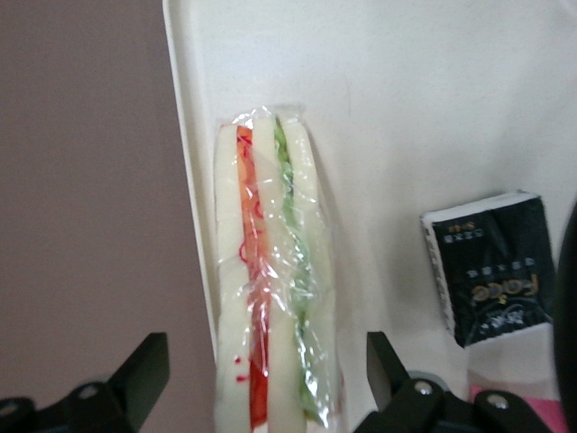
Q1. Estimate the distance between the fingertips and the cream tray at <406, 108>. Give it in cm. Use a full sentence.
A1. The gap from the gripper tips to the cream tray at <406, 108> is around 13.5cm.

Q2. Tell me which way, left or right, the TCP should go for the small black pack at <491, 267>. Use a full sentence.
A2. To center on the small black pack at <491, 267>, the arm must translate right.

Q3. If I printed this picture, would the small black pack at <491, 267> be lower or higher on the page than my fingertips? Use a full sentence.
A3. In the picture, the small black pack at <491, 267> appears higher than the fingertips.

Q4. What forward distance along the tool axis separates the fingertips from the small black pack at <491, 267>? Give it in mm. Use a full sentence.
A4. Measured along the approach axis, the fingertips are short of the small black pack at <491, 267> by 18mm.

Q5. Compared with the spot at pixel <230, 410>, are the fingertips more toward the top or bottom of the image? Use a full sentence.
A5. The fingertips are nearer the top of the image than the spot at pixel <230, 410>.

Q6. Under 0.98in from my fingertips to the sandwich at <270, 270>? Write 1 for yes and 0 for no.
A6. 0

